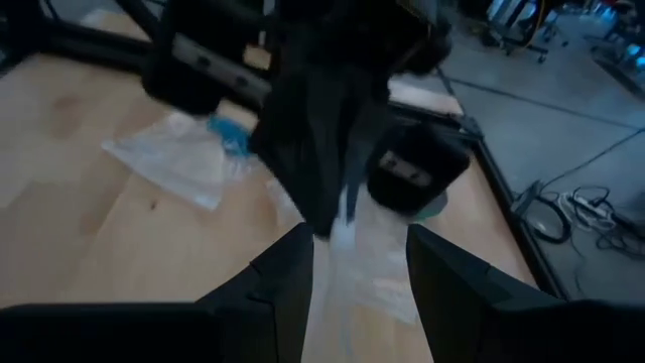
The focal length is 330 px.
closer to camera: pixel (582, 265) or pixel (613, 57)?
pixel (582, 265)
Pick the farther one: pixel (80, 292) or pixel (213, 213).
pixel (213, 213)
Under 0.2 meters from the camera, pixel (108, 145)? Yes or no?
no
